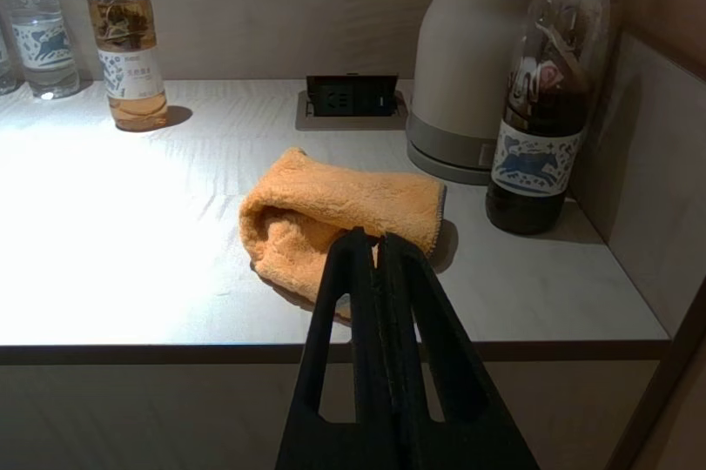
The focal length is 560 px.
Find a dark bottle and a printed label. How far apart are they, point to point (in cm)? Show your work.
Dark bottle: at (559, 64), depth ≈ 40.0 cm
Printed label: at (133, 79), depth ≈ 61.7 cm
Gap across the image ≈ 38.8 cm
Depth gap = 61.7 - 40.0 = 21.7 cm
Distance = √(gap across the image² + depth gap²) = √(38.8² + 21.7²) = 44.5 cm
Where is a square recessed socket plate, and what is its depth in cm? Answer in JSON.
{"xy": [307, 123], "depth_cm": 67.3}
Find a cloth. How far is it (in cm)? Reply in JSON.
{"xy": [315, 199], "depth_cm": 42.1}
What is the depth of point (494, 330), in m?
0.391
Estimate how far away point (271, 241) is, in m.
0.428
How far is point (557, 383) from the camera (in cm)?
41.2
